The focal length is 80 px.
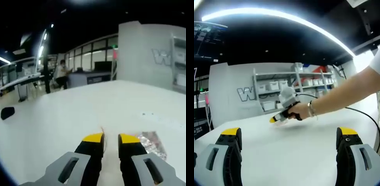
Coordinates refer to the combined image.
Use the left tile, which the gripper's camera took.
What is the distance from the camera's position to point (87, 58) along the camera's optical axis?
4291mm

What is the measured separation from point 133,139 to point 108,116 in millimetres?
165

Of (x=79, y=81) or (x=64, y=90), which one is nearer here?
(x=64, y=90)

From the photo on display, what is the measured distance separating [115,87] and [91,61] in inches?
153.09

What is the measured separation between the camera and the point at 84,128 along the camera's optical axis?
19.3 cm

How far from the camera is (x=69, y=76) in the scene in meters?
2.501

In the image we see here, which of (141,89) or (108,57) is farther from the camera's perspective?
(108,57)

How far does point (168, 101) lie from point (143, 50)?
2.232 m

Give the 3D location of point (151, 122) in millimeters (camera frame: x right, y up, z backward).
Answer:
(163, -87, -180)

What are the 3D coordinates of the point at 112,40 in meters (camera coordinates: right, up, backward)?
(0.720, 2.308, -2.992)

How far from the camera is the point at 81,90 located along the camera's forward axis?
55.3 centimetres

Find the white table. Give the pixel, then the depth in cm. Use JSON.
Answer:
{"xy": [76, 112], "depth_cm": 27.0}

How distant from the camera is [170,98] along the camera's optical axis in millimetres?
349

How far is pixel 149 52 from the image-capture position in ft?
5.653

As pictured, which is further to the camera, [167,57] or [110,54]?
[110,54]

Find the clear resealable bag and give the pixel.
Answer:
(154,142)

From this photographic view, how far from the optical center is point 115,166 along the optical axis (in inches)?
3.47

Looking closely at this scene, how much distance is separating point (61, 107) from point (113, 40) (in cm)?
363.8

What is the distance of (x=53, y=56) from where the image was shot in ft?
13.410
